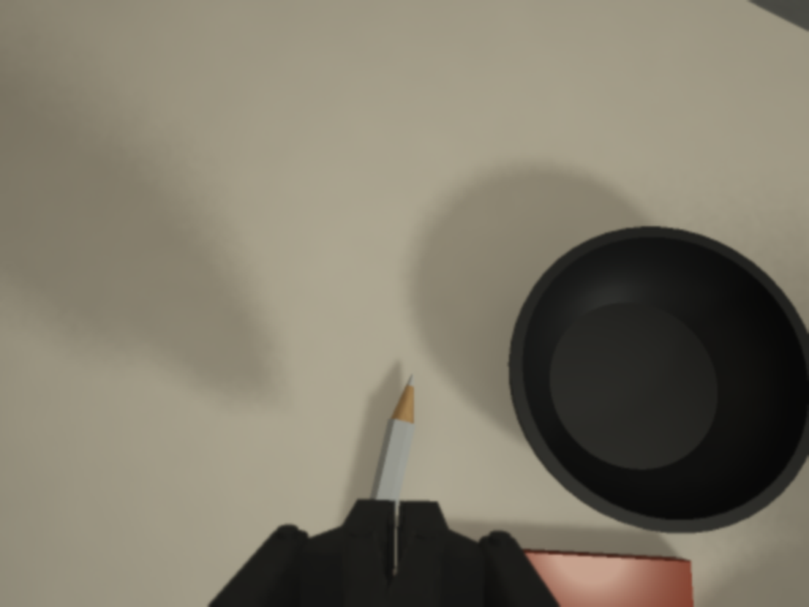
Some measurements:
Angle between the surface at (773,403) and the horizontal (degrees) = 65
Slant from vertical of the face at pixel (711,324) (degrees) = 45
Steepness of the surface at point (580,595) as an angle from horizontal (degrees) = 0
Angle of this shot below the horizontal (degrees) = 75
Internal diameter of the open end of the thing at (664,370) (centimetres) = 8.4
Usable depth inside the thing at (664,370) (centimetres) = 2.7
